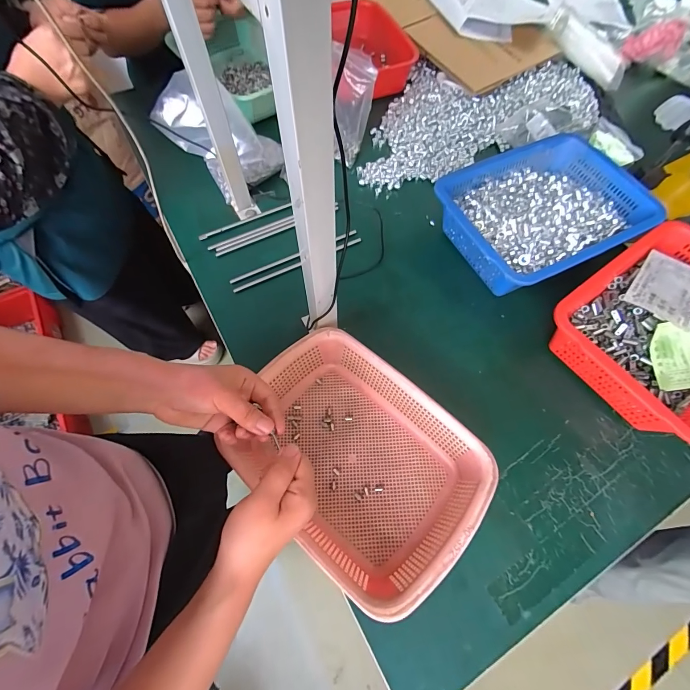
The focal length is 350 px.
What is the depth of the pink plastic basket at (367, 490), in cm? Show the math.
Edges: (261, 370), (454, 565)
Actual size ≈ 34.5 cm
Size in the image = √((454 - 261)² + (565 - 370)²) = 274 px
Depth = focal length · actual size / size in the image = 350 · 34.5 / 274 = 44.1 cm
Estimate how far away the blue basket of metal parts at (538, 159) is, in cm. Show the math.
Edges: (453, 245), (628, 173)
Actual size ≈ 32.4 cm
Size in the image = √((628 - 453)² + (245 - 173)²) = 189 px
Depth = focal length · actual size / size in the image = 350 · 32.4 / 189 = 60.0 cm
